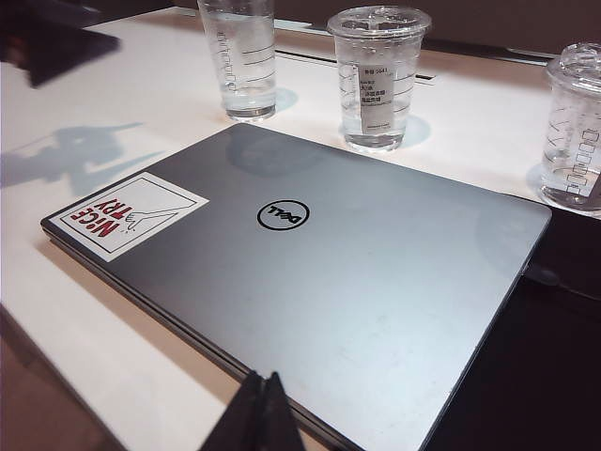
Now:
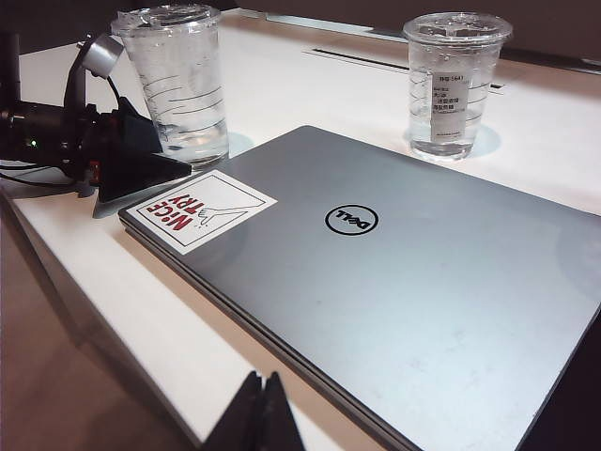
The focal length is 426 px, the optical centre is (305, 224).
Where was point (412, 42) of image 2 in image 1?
[337, 37]
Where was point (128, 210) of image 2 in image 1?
[51, 220]
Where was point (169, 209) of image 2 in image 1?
[95, 216]
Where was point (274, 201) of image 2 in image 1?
[206, 201]
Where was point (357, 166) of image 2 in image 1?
[290, 162]
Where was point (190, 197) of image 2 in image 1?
[117, 202]
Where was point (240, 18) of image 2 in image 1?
[178, 16]
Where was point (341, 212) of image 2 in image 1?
[273, 208]
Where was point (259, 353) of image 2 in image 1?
[187, 354]
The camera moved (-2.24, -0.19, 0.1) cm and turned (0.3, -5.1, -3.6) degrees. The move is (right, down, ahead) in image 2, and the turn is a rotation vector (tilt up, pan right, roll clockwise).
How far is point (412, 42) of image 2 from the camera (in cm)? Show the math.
Match in image 1: (337, 37)
Lens distortion: small
Without the rotation = (337, 37) rotated by (-0.3, 5.1, 3.6) degrees = (387, 41)
Shift in x = 387 - 412 = -25 px
Pixels from centre = 387 - 305 = 82 px
Depth = (focal length * move right - pixels from centre * move ahead) / shift = (426 * (-2.24) - 82 * 0.1) / (-25) = (-954.24 - 8.2) / (-25) = -962.44 / (-25) = 38.5 cm
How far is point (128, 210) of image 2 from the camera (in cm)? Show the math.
Match in image 1: (51, 220)
Lens distortion: small
Without the rotation = (51, 220) rotated by (-0.3, 5.1, 3.6) degrees = (101, 208)
Shift in x = 101 - 128 = -27 px
Pixels from centre = 101 - 305 = -204 px
Depth = (focal length * move right - pixels from centre * move ahead) / shift = (426 * (-2.24) - (-204) * 0.1) / (-27) = (-954.24 - (-20.4)) / (-27) = -933.84 / (-27) = 34.6 cm
